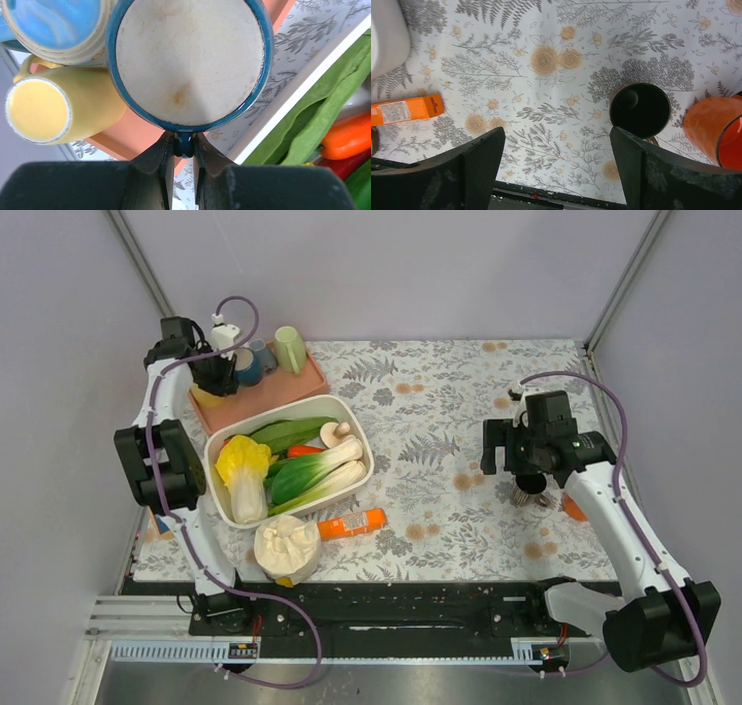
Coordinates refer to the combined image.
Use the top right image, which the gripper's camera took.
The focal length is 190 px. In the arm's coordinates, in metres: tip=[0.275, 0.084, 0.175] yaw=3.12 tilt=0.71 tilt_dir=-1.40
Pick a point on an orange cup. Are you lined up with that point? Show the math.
Orange cup: at (716, 127)
Going straight down, the gripper lands at: (574, 100)
Error right in the picture ~ 0.171 m
Error up in the picture ~ -0.017 m
Picture right, in the arm's axes = (cos(yaw), sin(yaw)) = (cos(3.12), sin(3.12)) = (-1.000, 0.022)
Picture up, in the arm's axes = (-sin(yaw), cos(yaw)) = (-0.022, -1.000)
Move = error right * picture right + error up * picture up = 0.171 * (-1.000, 0.022) + (-0.017) * (-0.022, -1.000) = (-0.171, 0.021) m
New position = tip + move = (0.275, 0.084) + (-0.171, 0.021) = (0.104, 0.105) m
Distance to move = sqrt((-0.171)**2 + 0.021**2) = 0.172 m
Lined up (within 0.02 m)? 0.172 >= 0.02, so no
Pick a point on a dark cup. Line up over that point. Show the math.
Dark cup: at (640, 110)
Going straight down, the gripper lands at: (574, 100)
Error right in the picture ~ 0.100 m
Error up in the picture ~ -0.010 m
Picture right, in the arm's axes = (cos(yaw), sin(yaw)) = (cos(3.12), sin(3.12)) = (-1.000, 0.022)
Picture up, in the arm's axes = (-sin(yaw), cos(yaw)) = (-0.022, -1.000)
Move = error right * picture right + error up * picture up = 0.100 * (-1.000, 0.022) + (-0.010) * (-0.022, -1.000) = (-0.100, 0.012) m
New position = tip + move = (0.275, 0.084) + (-0.100, 0.012) = (0.175, 0.096) m
Distance to move = sqrt((-0.100)**2 + 0.012**2) = 0.101 m
Lined up before the move (within 0.02 m)? 0.101 >= 0.02, so no
